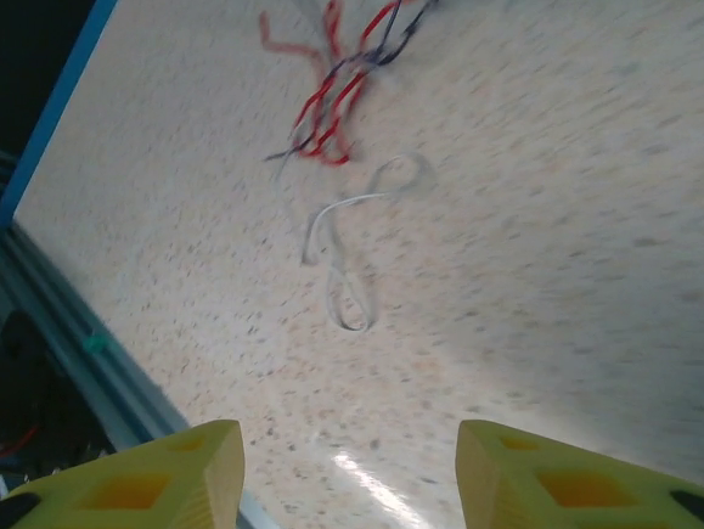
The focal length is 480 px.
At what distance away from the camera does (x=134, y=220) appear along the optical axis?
37.1 cm

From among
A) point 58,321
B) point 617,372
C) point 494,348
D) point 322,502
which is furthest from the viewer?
point 58,321

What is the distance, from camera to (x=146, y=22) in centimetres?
45.2

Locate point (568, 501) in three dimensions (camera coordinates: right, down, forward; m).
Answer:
(0.033, 0.037, 0.073)

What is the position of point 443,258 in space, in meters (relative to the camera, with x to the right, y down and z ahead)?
(0.041, -0.003, 0.218)

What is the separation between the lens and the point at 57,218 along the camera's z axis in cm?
44.8

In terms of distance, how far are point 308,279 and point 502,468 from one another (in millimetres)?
195

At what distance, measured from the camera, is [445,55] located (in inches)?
9.75

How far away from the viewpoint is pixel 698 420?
154 millimetres

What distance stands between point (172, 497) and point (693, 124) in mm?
206

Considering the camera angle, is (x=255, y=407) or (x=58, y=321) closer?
(x=255, y=407)

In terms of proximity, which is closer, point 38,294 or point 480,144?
point 480,144

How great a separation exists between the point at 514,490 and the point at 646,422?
12.6 centimetres

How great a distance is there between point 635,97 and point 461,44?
90mm

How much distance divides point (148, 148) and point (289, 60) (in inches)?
5.88

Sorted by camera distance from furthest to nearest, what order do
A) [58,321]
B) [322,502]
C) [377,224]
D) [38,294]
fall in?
[38,294] → [58,321] → [377,224] → [322,502]

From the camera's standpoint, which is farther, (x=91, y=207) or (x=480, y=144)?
(x=91, y=207)

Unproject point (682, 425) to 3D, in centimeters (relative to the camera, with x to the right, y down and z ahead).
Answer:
(10.8, 5.2, 15.6)

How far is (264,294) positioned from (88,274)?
205 millimetres

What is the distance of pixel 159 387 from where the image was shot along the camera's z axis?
301mm

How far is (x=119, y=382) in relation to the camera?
0.327 m

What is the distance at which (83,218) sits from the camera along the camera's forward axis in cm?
41.8

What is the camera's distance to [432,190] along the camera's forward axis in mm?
231
